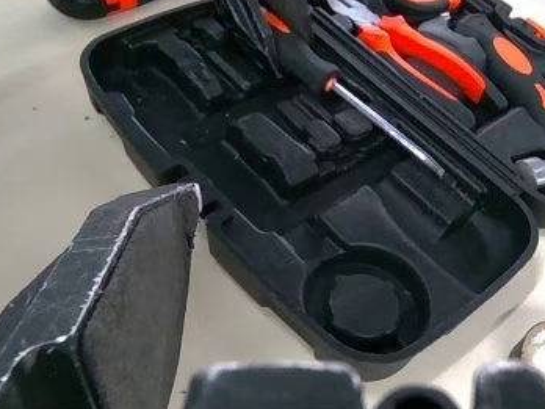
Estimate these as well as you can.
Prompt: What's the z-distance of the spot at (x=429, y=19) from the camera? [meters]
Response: 0.412 m.

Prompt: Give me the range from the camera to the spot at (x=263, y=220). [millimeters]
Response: 299 mm.

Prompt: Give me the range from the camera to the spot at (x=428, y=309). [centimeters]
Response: 26.5 cm.

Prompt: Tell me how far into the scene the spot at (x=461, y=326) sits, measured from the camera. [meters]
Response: 0.283 m.

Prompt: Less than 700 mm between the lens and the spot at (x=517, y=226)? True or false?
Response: True.

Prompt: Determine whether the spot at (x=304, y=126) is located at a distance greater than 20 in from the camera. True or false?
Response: False.

